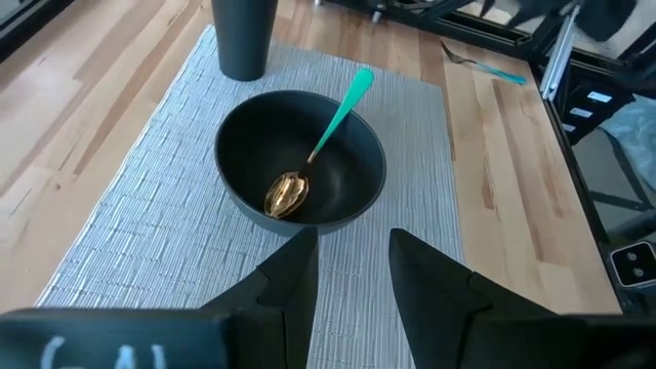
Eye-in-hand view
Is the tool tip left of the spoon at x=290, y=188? no
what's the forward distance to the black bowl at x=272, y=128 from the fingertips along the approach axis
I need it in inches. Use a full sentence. For the fingertips to be even with the black bowl at x=272, y=128, the arm must advance 9.9 in.
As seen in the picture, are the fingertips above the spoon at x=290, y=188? No.
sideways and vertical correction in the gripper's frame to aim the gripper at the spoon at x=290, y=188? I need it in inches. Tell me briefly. You'd move 2.0 in left and 2.2 in down.
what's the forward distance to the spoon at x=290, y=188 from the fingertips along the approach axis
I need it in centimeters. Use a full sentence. In the gripper's forward direction, the gap from the tips to the spoon at x=290, y=188 measures 20.6 cm.
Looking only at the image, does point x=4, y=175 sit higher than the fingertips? Yes.
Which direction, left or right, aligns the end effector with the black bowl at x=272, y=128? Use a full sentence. In this image, the black bowl at x=272, y=128 sits on the gripper's left.
